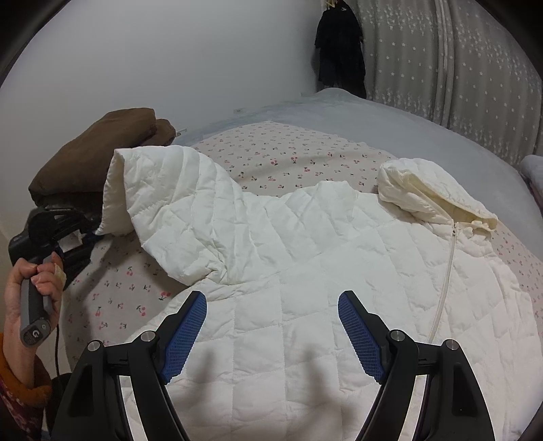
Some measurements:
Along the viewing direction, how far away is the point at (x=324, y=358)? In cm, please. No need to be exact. That's 16 centimetres.
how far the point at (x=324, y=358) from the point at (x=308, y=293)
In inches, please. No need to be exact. Somewhere around 3 inches.
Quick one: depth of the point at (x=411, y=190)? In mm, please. Roughly 258 millimetres from the viewpoint.
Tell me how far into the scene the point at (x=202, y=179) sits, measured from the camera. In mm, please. It's roughly 272 millimetres from the lens.
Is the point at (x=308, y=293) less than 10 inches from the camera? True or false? True.
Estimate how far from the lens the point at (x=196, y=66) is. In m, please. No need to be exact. It's roughly 0.90 metres from the lens.
